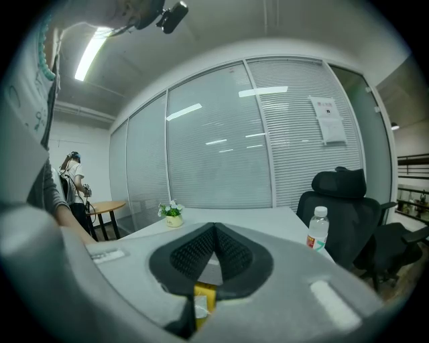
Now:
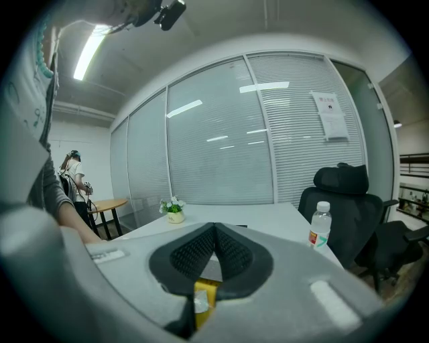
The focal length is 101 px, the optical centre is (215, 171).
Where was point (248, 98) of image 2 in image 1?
[247, 102]
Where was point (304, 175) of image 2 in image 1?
[302, 179]
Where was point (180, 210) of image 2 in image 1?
[179, 214]
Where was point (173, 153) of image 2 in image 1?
[173, 156]
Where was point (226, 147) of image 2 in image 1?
[225, 150]
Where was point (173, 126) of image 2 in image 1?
[173, 129]
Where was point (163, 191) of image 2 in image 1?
[161, 194]
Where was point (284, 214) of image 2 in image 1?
[282, 218]
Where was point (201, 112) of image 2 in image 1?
[201, 116]
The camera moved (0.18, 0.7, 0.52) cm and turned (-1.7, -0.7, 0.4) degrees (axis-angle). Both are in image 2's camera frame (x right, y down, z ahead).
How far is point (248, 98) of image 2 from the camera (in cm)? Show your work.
Same point in image 1: (247, 102)
Lens distortion: too large to triangulate
Depth ≈ 85.3 cm
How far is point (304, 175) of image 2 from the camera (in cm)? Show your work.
Same point in image 1: (302, 179)
Lens distortion: too large to triangulate
Depth ≈ 71.8 cm
